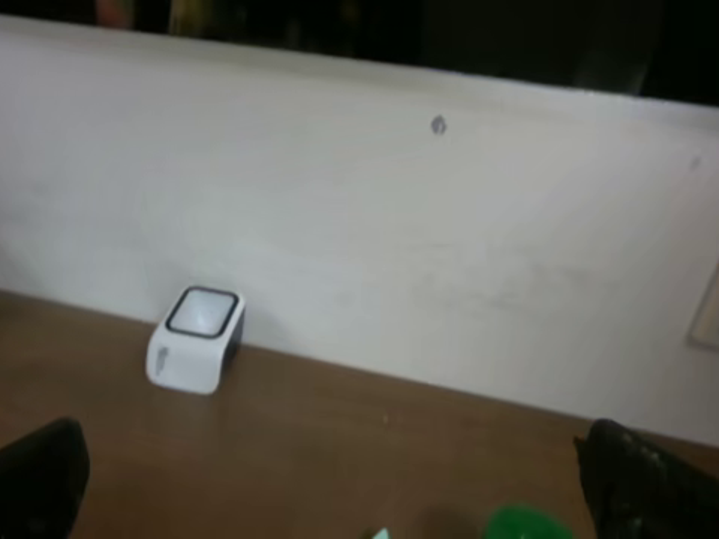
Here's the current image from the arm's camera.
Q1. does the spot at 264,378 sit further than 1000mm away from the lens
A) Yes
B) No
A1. B) No

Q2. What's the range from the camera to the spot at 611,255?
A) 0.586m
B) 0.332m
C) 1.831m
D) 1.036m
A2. A) 0.586m

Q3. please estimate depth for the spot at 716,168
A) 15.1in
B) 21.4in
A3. B) 21.4in

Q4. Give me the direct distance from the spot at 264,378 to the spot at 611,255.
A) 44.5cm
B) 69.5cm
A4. A) 44.5cm

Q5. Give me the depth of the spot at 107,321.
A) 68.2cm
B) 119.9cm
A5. A) 68.2cm

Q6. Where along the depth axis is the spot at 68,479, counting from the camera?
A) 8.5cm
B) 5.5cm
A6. A) 8.5cm

